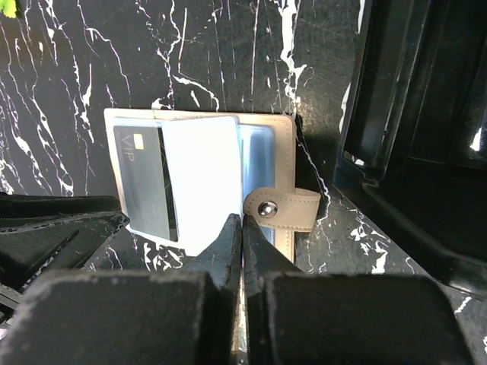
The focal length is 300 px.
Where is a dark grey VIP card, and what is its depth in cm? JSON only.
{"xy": [144, 178], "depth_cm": 22.3}
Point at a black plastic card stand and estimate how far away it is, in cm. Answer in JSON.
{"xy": [412, 169], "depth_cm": 12.2}
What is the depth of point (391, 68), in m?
0.098
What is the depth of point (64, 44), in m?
0.234
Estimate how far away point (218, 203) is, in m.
0.188
